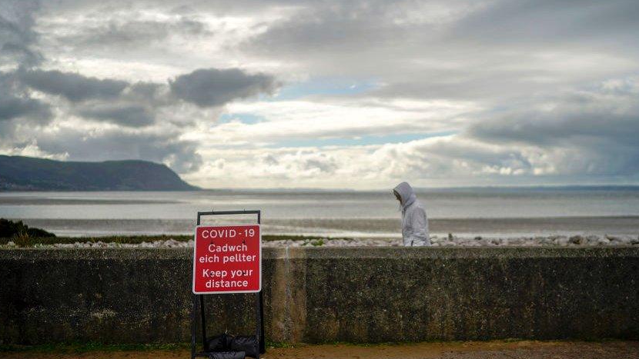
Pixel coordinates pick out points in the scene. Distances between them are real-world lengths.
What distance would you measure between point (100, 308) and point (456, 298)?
4004 millimetres

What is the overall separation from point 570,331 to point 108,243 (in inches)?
574

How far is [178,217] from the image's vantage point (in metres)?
53.2

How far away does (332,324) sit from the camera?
715cm

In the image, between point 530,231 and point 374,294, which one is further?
point 530,231

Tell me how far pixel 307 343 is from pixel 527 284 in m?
2.59

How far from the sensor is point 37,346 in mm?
7158

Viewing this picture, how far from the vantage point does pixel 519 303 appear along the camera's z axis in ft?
23.5

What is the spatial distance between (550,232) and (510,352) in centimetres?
3231

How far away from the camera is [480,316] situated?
7168 mm

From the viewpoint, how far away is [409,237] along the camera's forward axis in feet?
30.3

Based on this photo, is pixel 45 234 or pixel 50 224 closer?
pixel 45 234

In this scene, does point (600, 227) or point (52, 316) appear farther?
point (600, 227)

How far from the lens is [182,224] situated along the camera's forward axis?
42823mm

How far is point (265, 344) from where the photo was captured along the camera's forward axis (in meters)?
7.10

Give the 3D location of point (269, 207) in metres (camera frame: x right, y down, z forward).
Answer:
(-6.22, 3.53, 78.47)

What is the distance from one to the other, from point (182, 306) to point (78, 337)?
1.20 metres

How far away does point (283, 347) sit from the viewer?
23.2ft

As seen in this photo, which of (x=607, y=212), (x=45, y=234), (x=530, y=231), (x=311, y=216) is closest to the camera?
(x=45, y=234)

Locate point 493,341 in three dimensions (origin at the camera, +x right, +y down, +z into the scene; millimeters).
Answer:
(1979, 1844, 7135)

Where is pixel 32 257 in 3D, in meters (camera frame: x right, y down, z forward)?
(-3.21, 0.87, 7.20)

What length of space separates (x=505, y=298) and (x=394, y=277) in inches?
50.9

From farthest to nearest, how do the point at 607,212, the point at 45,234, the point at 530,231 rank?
the point at 607,212 > the point at 530,231 > the point at 45,234
